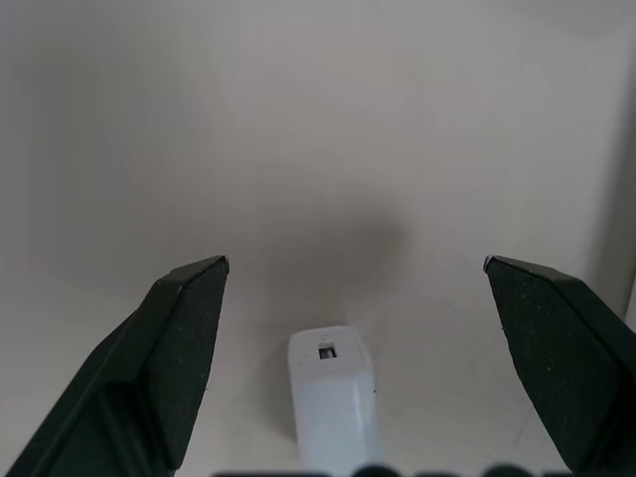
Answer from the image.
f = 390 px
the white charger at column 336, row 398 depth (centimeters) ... 11
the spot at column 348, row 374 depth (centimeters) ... 11
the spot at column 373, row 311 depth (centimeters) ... 13
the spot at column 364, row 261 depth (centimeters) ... 13
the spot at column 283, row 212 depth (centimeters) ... 13
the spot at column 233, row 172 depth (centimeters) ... 13
